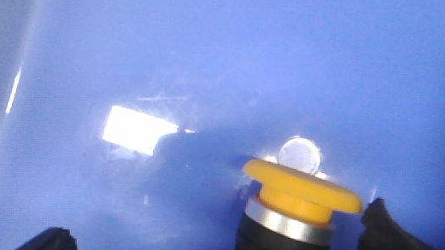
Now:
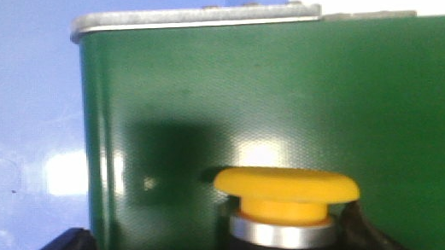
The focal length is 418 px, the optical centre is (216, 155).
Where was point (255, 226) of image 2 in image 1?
moved
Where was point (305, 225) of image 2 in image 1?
moved
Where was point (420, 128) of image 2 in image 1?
out of view
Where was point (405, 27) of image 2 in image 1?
out of view
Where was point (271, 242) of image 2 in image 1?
moved
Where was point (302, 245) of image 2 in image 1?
moved
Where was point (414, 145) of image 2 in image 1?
out of view
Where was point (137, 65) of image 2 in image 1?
out of view
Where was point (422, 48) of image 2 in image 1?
out of view
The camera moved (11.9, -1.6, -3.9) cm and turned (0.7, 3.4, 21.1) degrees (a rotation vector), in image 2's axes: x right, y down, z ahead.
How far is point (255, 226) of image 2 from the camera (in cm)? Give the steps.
Same point in image 1: it moved, so can't triangulate
Depth ≈ 10.4 cm
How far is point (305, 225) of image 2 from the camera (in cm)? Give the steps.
Same point in image 1: it moved, so can't triangulate
Depth ≈ 10.4 cm
